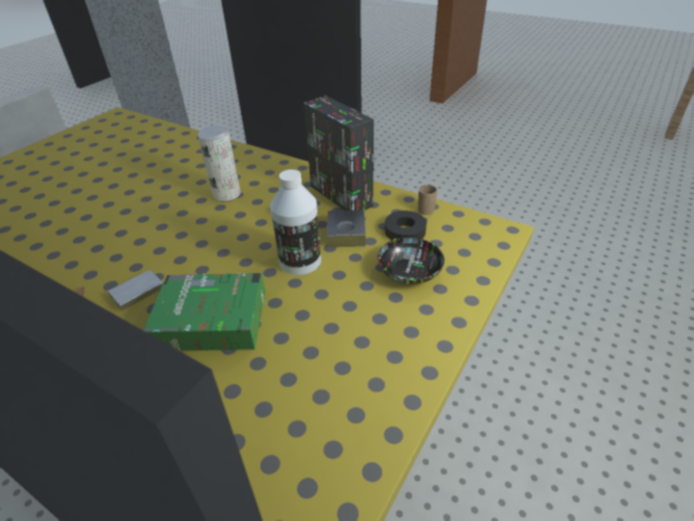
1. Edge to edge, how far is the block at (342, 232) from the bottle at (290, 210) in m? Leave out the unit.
0.021
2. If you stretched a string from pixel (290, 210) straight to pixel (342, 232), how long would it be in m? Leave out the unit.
0.136
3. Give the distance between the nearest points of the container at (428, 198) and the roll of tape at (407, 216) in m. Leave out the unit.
0.023
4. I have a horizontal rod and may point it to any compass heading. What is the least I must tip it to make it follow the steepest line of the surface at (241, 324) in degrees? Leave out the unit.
1
